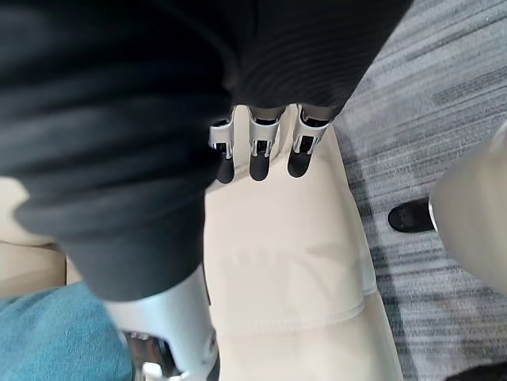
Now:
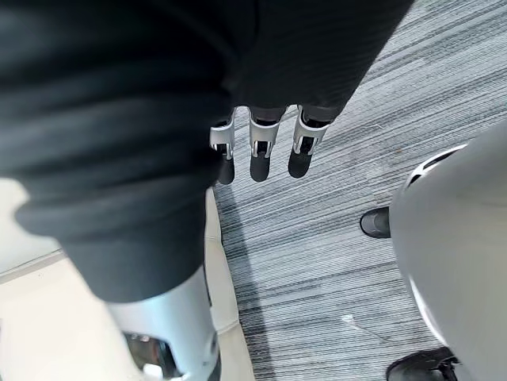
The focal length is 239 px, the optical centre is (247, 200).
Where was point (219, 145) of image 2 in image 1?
on the gripper
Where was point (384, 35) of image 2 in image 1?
on the gripper
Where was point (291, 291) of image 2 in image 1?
[419, 261]
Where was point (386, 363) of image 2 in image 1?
out of view
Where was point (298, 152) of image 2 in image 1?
on the gripper
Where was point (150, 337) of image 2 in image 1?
on the gripper
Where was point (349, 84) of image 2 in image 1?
on the gripper
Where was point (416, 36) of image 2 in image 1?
out of view
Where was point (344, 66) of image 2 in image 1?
on the gripper
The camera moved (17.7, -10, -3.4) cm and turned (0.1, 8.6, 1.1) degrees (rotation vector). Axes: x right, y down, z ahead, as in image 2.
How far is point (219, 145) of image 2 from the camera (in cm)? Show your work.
Match in image 1: it moves with the camera, so can't triangulate
Estimated depth: about 14.5 cm
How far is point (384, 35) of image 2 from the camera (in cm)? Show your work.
Match in image 1: it moves with the camera, so can't triangulate
Estimated depth: about 6.3 cm
